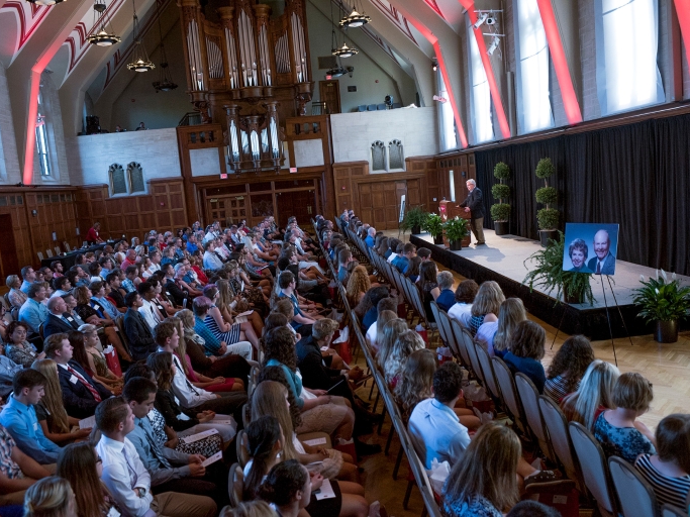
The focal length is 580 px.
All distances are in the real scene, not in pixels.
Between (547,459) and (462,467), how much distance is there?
59.0 inches

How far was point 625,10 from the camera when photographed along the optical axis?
29.9 feet

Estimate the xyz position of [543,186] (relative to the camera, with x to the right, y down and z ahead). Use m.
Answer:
(4.26, -1.55, 12.46)

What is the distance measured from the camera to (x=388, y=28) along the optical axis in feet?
64.5

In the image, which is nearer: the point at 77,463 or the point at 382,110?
the point at 77,463

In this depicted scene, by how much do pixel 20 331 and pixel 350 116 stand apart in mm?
16793

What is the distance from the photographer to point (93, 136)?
20035 millimetres

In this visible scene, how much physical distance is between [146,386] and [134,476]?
1.58 ft

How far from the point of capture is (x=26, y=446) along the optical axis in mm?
3440

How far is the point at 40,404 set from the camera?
3.79 meters

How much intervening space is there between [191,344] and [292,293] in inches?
78.5

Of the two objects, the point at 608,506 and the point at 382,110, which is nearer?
the point at 608,506

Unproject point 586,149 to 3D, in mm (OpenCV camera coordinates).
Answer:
(4389, -1974, 10516)

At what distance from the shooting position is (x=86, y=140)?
20.1 metres

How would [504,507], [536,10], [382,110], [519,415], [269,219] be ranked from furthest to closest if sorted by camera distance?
[382,110], [269,219], [536,10], [519,415], [504,507]

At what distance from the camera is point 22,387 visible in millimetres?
3415

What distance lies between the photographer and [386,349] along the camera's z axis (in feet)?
13.9

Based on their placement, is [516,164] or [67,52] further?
[67,52]

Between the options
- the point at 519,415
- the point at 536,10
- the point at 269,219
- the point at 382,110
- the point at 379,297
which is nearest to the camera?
the point at 519,415

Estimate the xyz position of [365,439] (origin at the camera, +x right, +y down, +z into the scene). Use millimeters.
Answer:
(162, 1447, 4650)

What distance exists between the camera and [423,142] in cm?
2085

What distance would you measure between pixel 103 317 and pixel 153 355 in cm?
337

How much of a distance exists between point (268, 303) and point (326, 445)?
4507 mm
